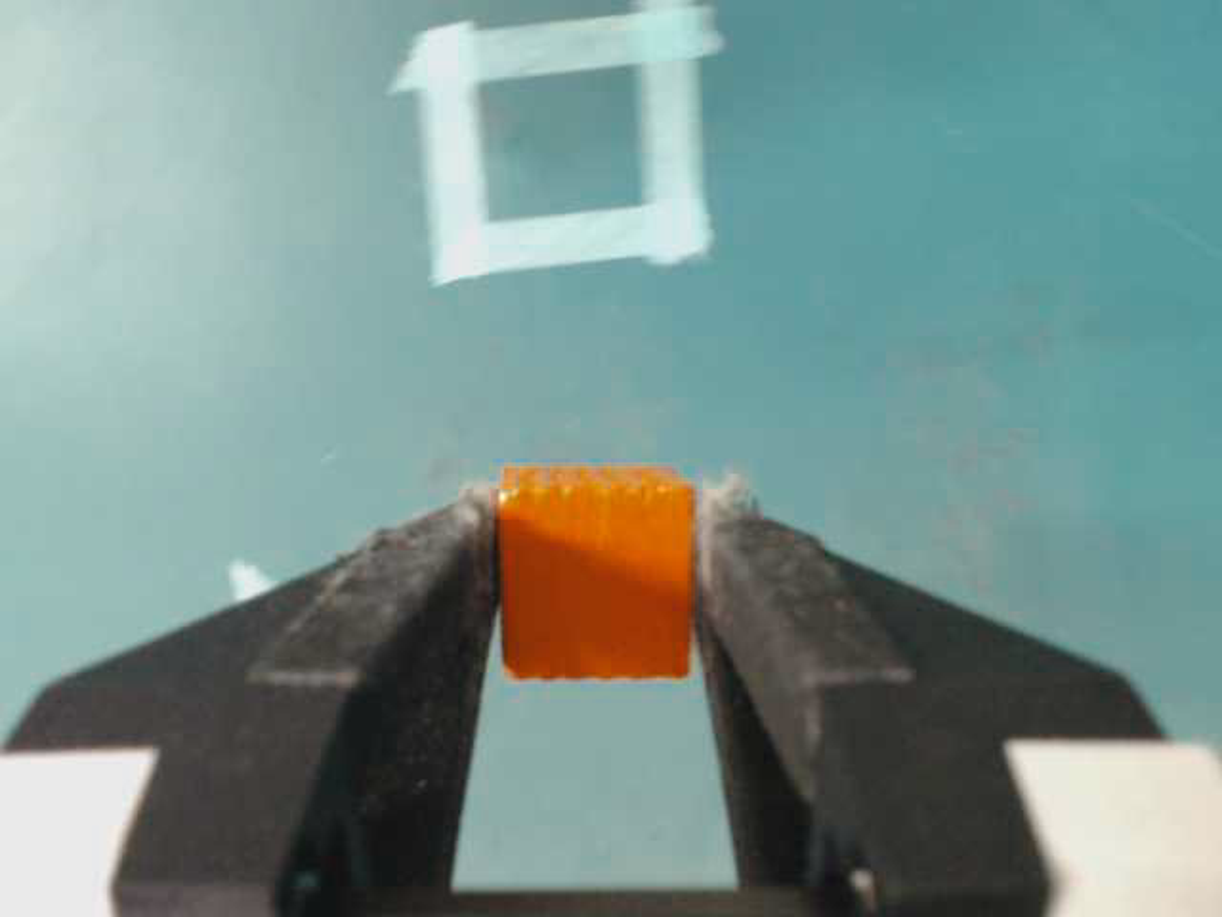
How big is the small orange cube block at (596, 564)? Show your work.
Real size ≈ 2.4 cm
Edge pixels: (596, 467), (596, 679)
Apparent size = 679 - 467 = 212 px
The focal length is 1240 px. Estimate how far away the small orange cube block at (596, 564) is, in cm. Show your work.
Depth = focal length · real size / apparent size = 1240 · 2.4 / 212 = 14.0 cm
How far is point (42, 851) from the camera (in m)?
0.08
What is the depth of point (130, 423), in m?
0.32
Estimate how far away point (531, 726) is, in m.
0.32
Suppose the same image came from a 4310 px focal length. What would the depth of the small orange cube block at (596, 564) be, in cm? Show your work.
Depth = focal length · real size / apparent size = 4310 · 2.4 / 212 = 48.8 cm
